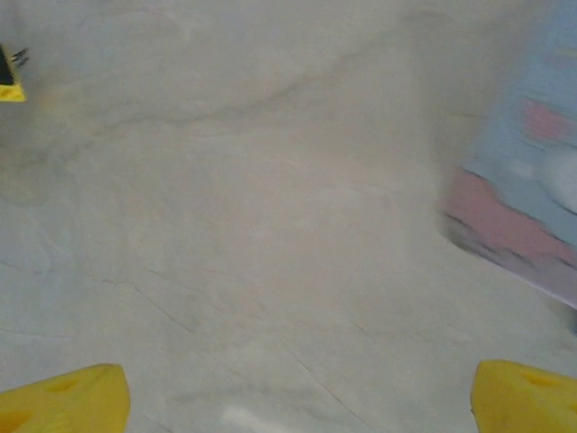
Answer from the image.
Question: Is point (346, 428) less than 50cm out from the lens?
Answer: Yes.

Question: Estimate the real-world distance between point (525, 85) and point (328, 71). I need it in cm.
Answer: 13

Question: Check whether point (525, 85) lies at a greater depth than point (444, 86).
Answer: No.

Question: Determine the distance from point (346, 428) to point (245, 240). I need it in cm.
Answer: 12

